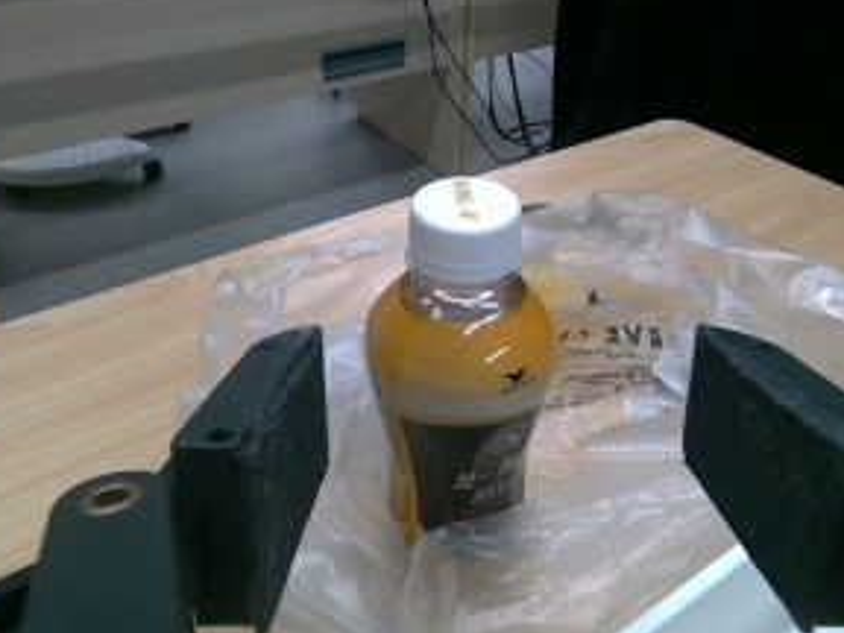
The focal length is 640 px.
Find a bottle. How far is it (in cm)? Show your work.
Location: (464, 379)
Opposite edges: (371, 371), (554, 341)
Size in the image = √((554 − 371)² + (371 − 341)²) = 185 px
Real size ≈ 5.3 cm
Distance = focal length × real size / size in the image = 640 × 5.3 / 185 = 18.3 cm
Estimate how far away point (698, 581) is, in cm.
17.8
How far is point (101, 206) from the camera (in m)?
1.647
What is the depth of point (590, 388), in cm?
33.4
